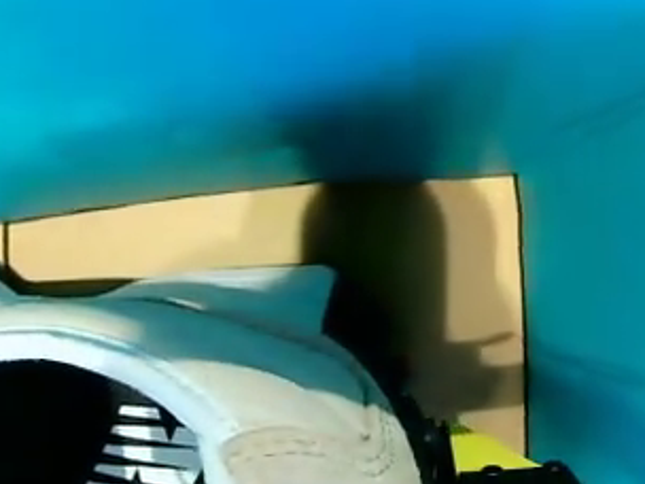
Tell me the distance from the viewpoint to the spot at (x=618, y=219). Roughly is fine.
4 in
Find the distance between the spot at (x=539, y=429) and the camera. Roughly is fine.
5 in
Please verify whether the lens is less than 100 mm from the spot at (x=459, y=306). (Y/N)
N
